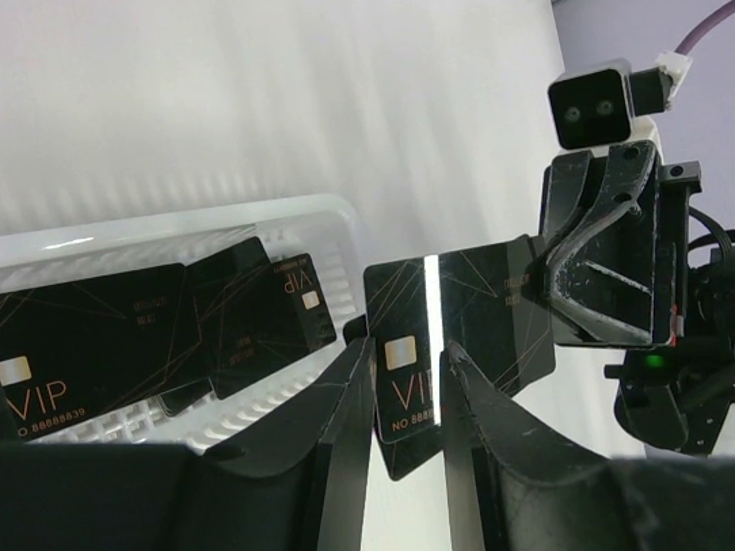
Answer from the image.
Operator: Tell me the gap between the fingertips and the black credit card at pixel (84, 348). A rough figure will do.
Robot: The separation between the fingertips and the black credit card at pixel (84, 348) measures 0.14 m.
